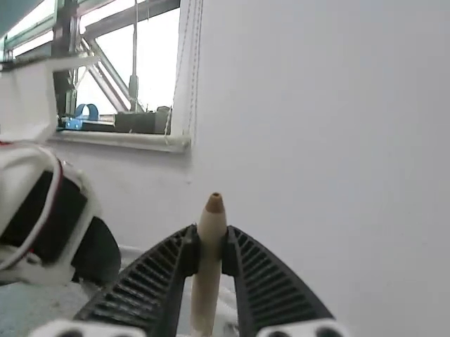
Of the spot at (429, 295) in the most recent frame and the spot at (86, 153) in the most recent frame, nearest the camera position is the spot at (429, 295) in the most recent frame.
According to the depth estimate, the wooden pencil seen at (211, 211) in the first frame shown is 0.12 meters from the camera.
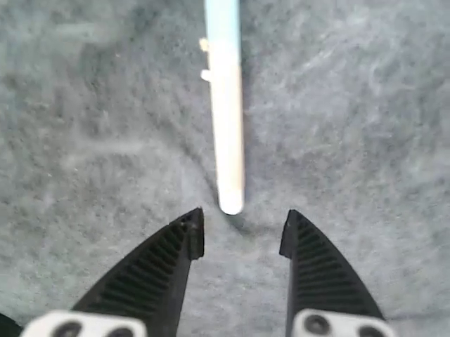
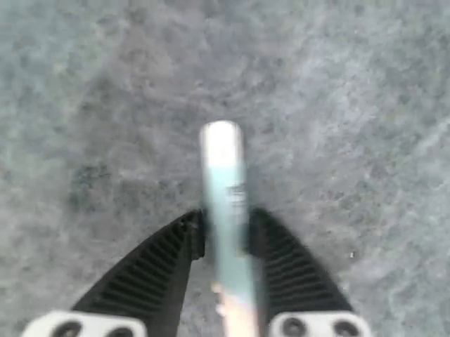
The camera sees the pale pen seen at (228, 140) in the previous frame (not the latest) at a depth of 0.14 meters.
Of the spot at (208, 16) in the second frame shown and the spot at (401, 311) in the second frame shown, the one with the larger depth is the spot at (401, 311) in the second frame shown.
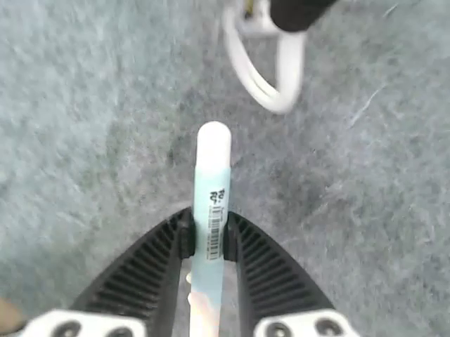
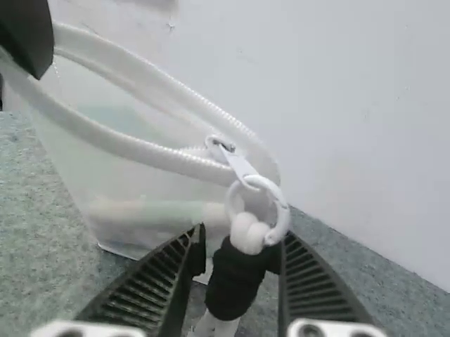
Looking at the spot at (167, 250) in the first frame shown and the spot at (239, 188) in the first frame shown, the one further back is the spot at (239, 188) in the first frame shown.
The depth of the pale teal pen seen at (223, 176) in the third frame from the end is 0.13 meters.
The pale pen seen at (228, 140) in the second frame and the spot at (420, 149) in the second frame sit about 0.09 meters from each other.
